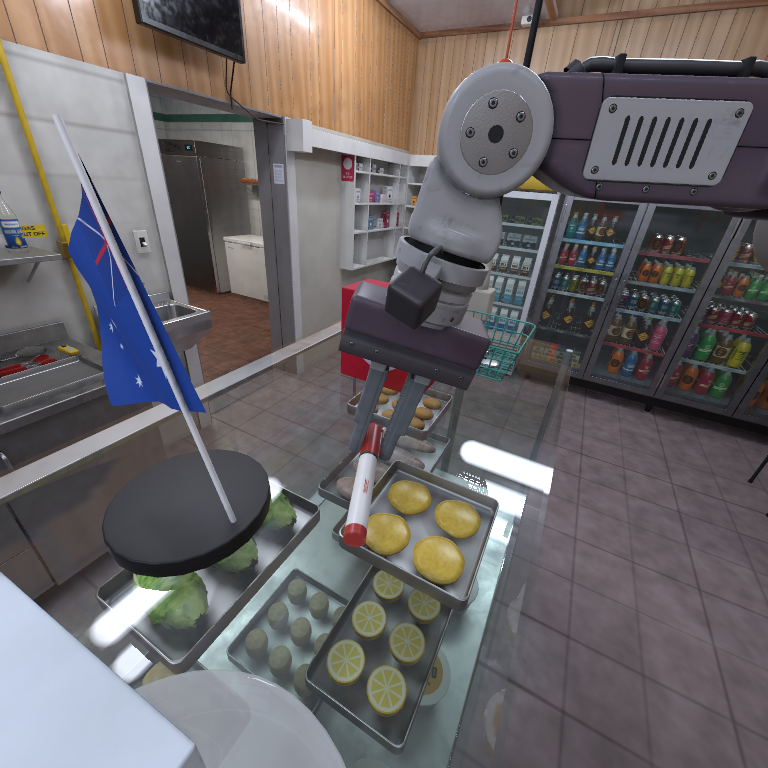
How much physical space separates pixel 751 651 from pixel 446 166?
2.431 metres

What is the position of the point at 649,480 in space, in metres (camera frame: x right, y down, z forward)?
(1.839, 0.669, 2.492)

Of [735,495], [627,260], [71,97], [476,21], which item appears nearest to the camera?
[71,97]

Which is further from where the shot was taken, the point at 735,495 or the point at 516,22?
the point at 516,22

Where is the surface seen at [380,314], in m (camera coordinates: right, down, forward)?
(-0.003, -0.052, 0.269)

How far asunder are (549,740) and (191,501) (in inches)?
64.14

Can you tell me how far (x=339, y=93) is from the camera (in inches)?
115.39

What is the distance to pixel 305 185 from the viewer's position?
9.489 feet

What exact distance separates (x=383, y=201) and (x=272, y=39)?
169.0 centimetres

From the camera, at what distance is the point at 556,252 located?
3072 millimetres

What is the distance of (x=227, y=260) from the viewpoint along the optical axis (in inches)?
211.38

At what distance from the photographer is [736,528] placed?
216.6 centimetres

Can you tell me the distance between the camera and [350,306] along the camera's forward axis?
26.9 centimetres

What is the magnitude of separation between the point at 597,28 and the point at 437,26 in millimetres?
1441

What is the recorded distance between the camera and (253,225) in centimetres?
569.2

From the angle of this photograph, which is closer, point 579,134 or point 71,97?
point 579,134

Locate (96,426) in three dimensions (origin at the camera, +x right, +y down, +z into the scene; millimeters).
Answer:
(-1146, 169, 1433)

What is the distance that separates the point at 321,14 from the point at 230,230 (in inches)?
134.63

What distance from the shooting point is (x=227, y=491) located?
15.26 inches

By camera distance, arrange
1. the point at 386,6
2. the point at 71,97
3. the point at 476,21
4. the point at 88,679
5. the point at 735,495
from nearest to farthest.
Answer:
the point at 88,679 → the point at 71,97 → the point at 735,495 → the point at 386,6 → the point at 476,21

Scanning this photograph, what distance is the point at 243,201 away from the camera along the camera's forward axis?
5.462 meters

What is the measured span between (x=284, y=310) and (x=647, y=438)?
3.250 metres

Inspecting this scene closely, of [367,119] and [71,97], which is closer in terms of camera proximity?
[71,97]
